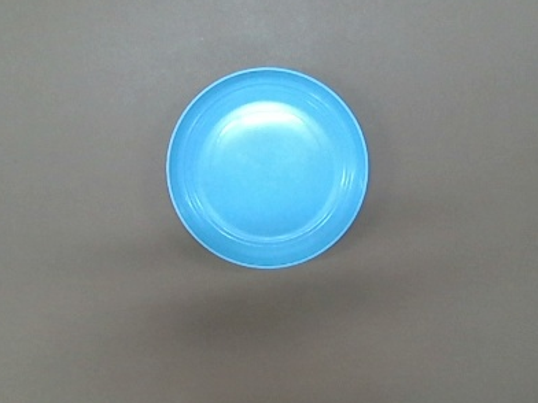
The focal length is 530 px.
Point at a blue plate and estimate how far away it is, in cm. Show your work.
Location: (266, 152)
Edges: (168, 168), (367, 168)
Size in pixels = 367 - 168 = 199 px
Physical size ≈ 19.5 cm
Distance = focal length * physical size / size in pixels = 530 * 19.5 / 199 = 51.9 cm
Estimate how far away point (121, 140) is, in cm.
54.0
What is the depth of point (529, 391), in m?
0.59
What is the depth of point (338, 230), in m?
0.54
